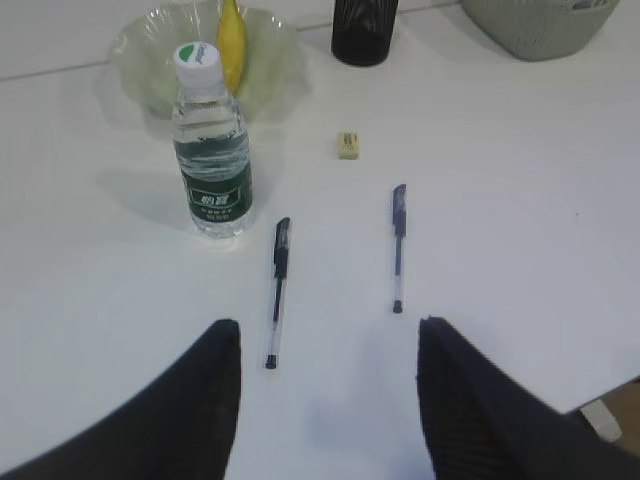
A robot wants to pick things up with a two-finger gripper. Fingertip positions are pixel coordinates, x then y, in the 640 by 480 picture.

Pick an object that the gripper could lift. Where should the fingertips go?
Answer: [[151, 84], [254, 99]]

